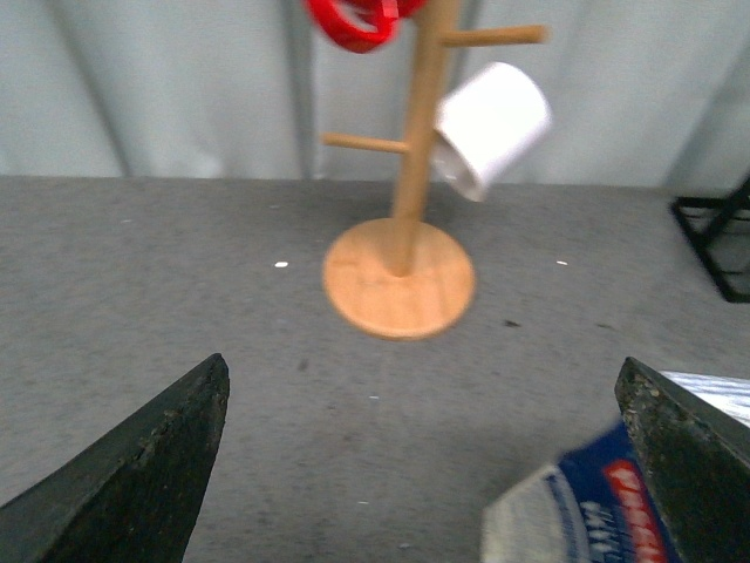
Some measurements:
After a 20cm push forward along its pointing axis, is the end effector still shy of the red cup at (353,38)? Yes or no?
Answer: no
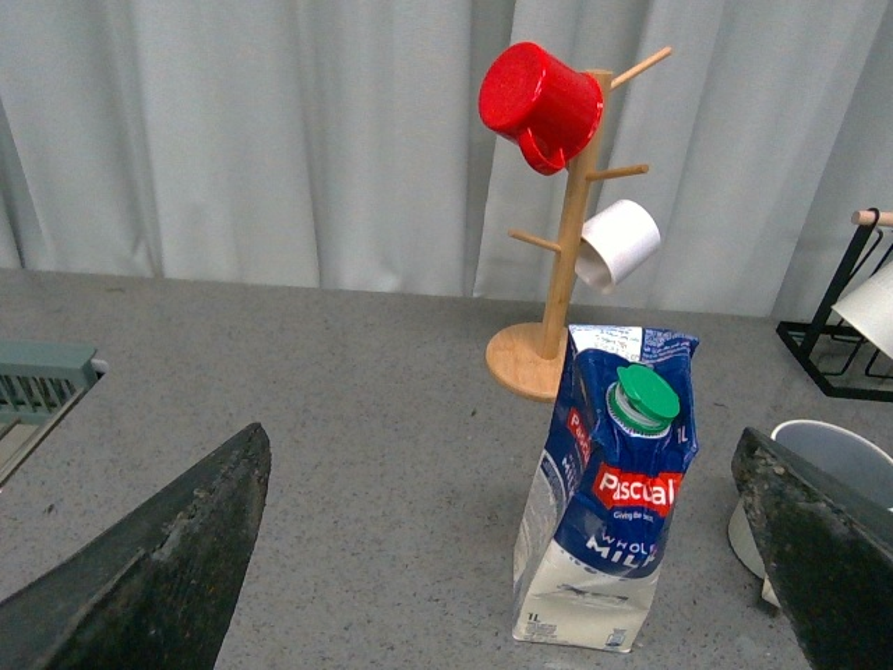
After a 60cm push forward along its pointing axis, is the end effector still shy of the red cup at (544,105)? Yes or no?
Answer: no
